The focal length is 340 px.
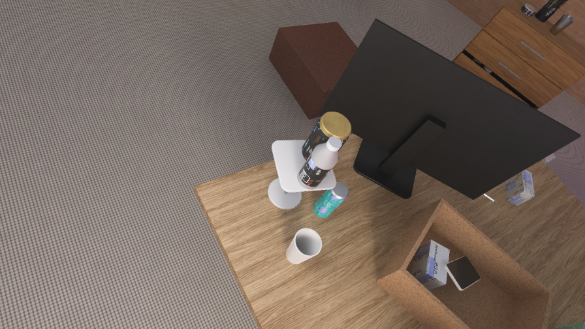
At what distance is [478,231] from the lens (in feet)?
3.303

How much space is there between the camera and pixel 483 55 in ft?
7.533

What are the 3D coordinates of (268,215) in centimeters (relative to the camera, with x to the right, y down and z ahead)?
(-6.8, 14.0, 95.2)

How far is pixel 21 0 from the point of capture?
79.24 inches

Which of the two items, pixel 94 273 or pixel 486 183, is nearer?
pixel 486 183

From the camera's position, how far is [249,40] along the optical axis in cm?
247.5

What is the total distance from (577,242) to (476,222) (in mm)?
469

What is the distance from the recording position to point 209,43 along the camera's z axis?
232.8 cm

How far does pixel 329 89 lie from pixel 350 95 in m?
1.071

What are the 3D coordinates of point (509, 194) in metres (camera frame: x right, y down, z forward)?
(0.824, 0.113, 1.302)

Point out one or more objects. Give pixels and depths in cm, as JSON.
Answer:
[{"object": "can", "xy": [331, 200], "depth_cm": 91.5}, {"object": "box", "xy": [431, 264], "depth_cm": 94.7}, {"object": "cup", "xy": [305, 245], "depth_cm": 90.7}]

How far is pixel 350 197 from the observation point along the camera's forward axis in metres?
1.074

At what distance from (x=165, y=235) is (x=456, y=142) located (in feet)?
4.163

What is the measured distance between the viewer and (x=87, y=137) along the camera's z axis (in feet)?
5.592

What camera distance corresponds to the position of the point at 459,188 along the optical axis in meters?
1.127

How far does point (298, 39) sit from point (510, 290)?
178.5 cm

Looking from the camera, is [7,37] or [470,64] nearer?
[7,37]

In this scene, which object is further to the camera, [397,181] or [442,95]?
[397,181]
